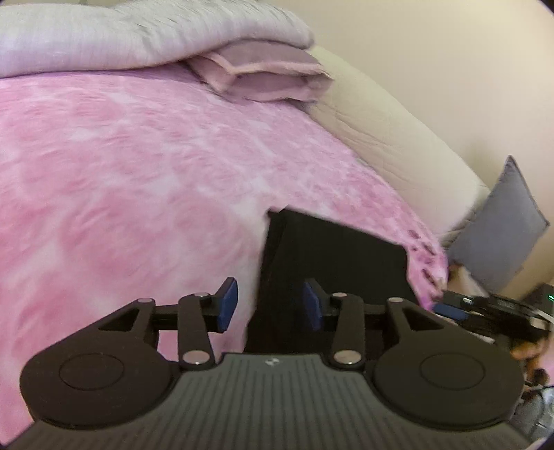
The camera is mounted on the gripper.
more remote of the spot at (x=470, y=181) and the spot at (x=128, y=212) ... spot at (x=470, y=181)
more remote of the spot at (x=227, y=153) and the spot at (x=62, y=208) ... spot at (x=227, y=153)
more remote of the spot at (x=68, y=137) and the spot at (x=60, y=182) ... spot at (x=68, y=137)
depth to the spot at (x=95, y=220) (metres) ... 0.217
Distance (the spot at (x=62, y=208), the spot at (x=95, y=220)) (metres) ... 0.044
